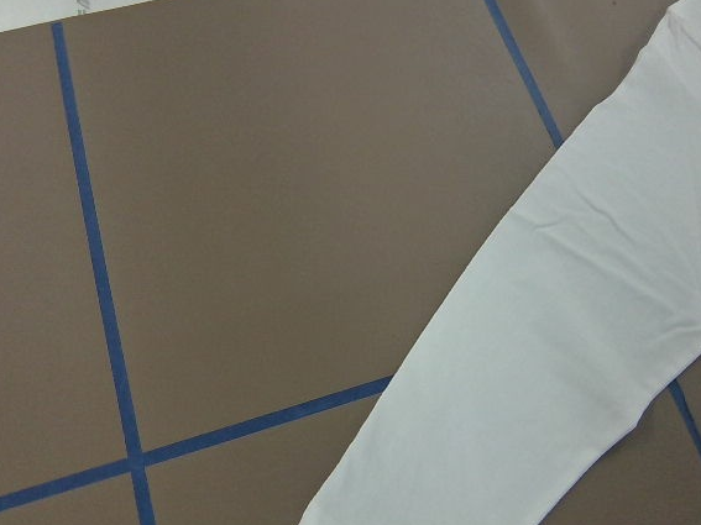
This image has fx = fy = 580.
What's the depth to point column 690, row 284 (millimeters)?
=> About 472 mm.
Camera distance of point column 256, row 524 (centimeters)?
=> About 39.9 cm.
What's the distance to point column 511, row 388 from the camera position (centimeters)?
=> About 43.6 cm.
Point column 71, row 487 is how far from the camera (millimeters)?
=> About 400 mm.
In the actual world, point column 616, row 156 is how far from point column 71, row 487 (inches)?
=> About 20.1 in.
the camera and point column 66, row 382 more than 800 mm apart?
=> No.
